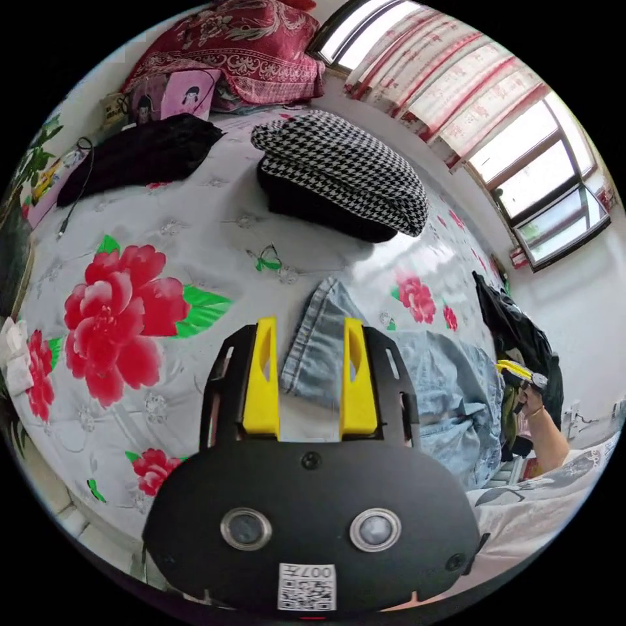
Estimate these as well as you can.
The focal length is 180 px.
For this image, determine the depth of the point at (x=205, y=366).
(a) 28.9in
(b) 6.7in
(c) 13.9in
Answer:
b
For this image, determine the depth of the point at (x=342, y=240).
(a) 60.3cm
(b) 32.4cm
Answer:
b
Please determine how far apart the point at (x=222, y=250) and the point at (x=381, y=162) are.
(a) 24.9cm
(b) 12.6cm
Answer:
a
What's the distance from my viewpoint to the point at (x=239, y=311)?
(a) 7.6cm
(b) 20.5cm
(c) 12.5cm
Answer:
b
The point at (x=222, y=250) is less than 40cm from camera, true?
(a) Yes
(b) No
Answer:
a
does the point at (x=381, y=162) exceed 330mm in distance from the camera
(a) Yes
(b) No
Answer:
b
